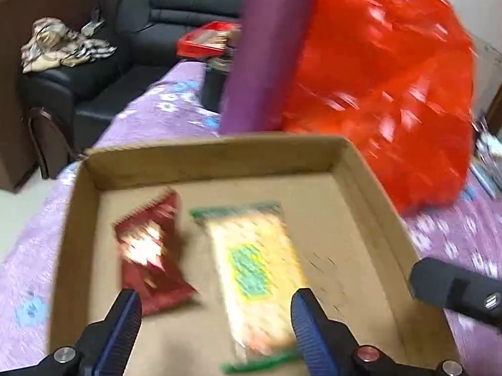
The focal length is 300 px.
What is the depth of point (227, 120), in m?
0.290
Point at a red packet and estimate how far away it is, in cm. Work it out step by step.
Location: (148, 239)
Edge pixels: (144, 206), (162, 310)
Size in the image = √((162 − 144)² + (310 − 206)²) = 106 px
Real size ≈ 6.2 cm
Depth = focal length × real size / size in the image = 300 × 6.2 / 106 = 17.5 cm
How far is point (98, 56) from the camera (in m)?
1.051
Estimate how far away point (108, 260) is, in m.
0.189
